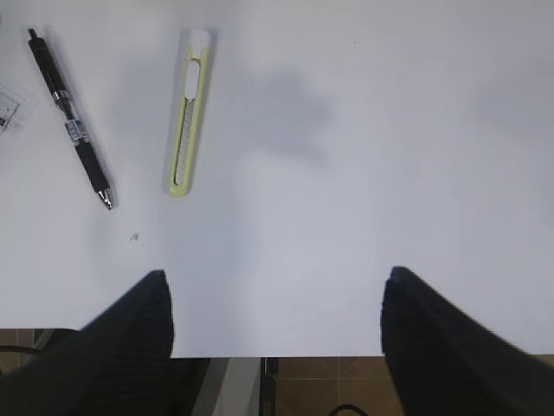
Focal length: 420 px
To point right at the slim yellow-green plastic utility knife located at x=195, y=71, I need to shift 0.055 m left and 0.023 m up.
In this image, the pen located at x=78, y=133 sits on the gripper's left.
The forward distance from the fingertips along the tool axis to the pen located at x=78, y=133 is 0.214 m.
The image puts the slim yellow-green plastic utility knife at a depth of 0.318 m.
